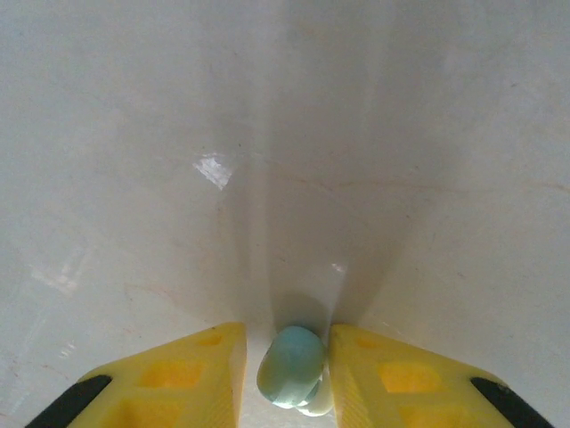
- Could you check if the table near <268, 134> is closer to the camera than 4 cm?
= no
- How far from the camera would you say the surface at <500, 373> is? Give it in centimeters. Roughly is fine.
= 8
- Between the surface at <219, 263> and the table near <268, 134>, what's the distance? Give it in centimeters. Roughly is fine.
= 3
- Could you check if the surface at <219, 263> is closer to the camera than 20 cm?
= yes
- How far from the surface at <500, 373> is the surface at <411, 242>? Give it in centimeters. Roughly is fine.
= 4
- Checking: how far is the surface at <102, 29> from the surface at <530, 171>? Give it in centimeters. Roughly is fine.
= 8
